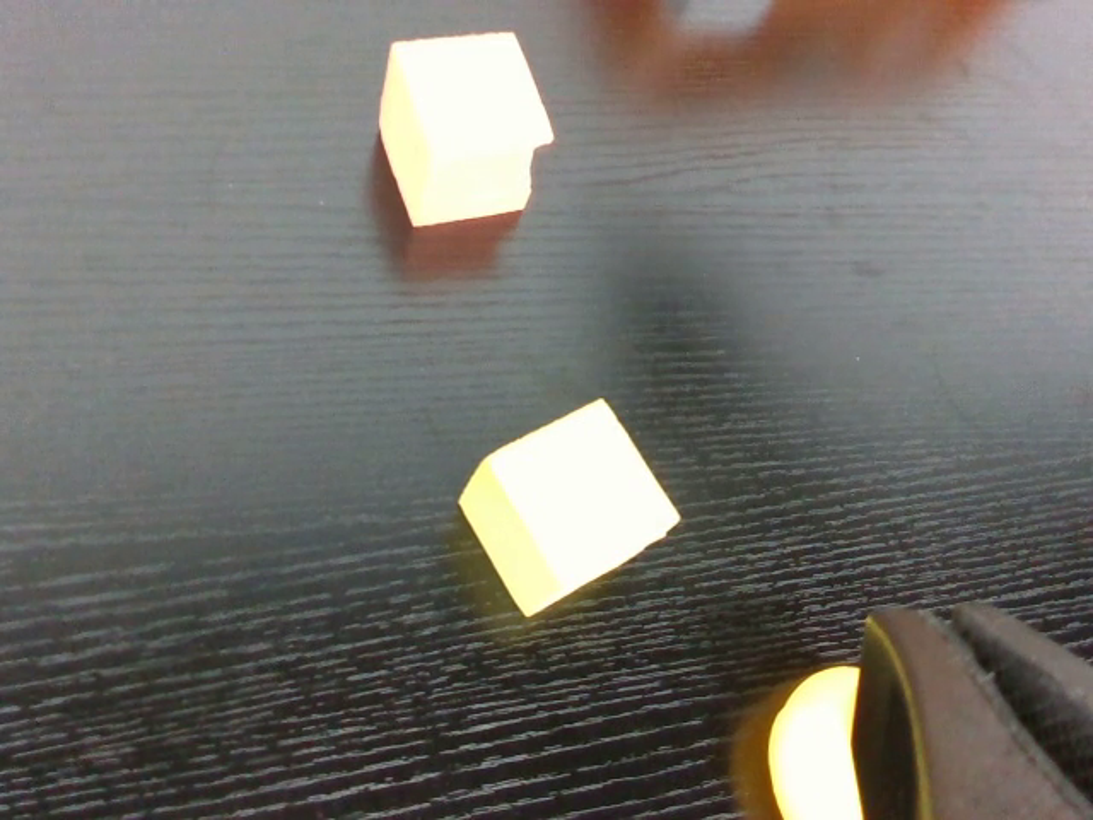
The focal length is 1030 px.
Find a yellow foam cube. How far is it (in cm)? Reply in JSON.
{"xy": [564, 504], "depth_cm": 24.6}
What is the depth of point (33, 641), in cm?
23.9
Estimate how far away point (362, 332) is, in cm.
29.3
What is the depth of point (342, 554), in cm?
26.6
